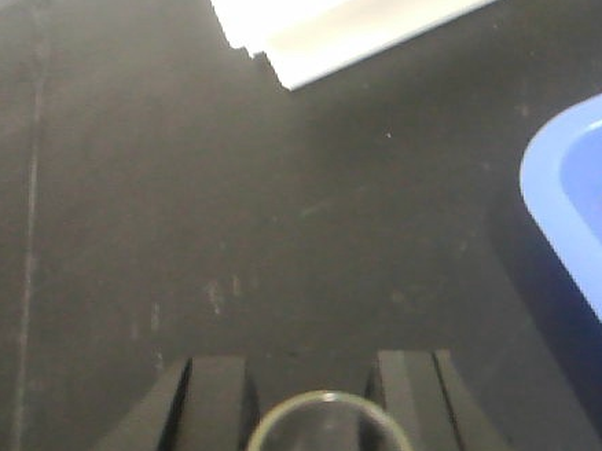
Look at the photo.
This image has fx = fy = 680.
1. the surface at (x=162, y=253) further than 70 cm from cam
no
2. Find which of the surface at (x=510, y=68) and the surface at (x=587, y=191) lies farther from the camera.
the surface at (x=510, y=68)
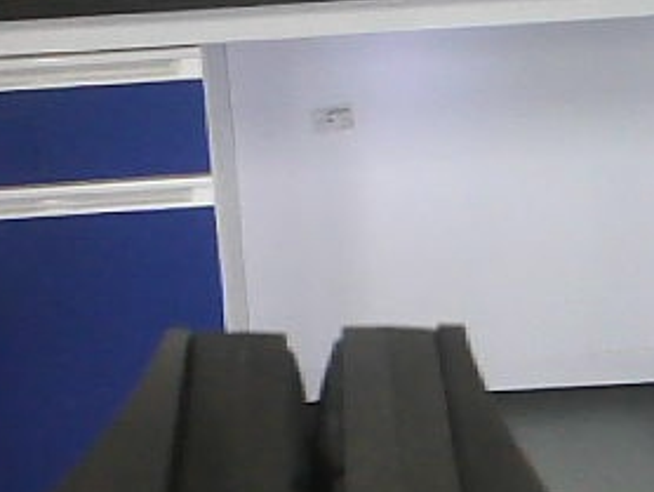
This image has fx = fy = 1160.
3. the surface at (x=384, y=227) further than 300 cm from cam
no
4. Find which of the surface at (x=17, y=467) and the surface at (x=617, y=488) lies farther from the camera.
the surface at (x=617, y=488)
